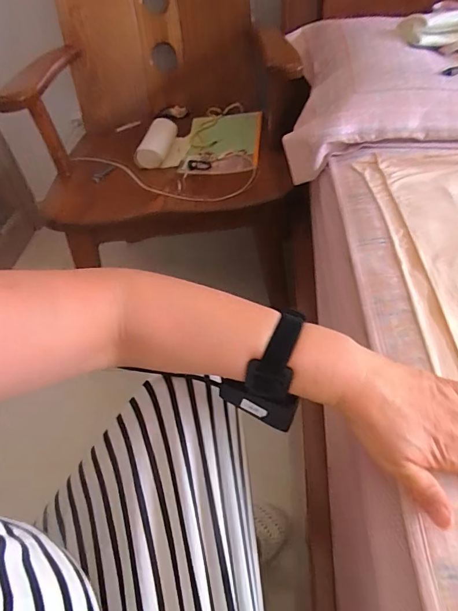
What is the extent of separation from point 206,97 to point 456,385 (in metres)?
0.99

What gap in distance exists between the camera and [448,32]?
749 mm

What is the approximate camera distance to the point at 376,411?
306 mm

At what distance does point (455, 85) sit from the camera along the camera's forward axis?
65.2cm

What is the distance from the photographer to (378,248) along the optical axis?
1.650 ft

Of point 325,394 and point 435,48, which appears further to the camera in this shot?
point 435,48

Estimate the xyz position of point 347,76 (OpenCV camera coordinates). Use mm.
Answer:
(199, -384, 678)

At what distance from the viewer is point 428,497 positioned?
296mm

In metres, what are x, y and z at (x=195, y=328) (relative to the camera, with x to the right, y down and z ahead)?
(-0.026, 0.018, 0.313)

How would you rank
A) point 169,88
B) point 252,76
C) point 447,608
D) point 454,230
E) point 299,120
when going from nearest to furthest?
point 447,608, point 454,230, point 299,120, point 252,76, point 169,88

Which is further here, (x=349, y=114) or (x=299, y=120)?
(x=299, y=120)

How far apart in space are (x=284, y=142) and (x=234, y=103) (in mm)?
434

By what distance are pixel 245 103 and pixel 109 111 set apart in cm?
36.9

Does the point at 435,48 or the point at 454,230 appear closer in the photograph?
the point at 454,230

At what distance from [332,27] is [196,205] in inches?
18.45

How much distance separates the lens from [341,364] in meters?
0.31

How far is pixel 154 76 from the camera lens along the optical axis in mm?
1148

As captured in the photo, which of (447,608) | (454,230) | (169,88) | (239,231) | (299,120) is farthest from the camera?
(169,88)

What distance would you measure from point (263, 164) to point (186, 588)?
76.6 cm

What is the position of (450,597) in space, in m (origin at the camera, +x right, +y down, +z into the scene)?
(0.150, 0.198, 0.273)

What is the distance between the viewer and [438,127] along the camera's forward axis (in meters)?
0.65

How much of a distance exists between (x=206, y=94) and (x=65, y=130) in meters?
0.53

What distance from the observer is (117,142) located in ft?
3.62
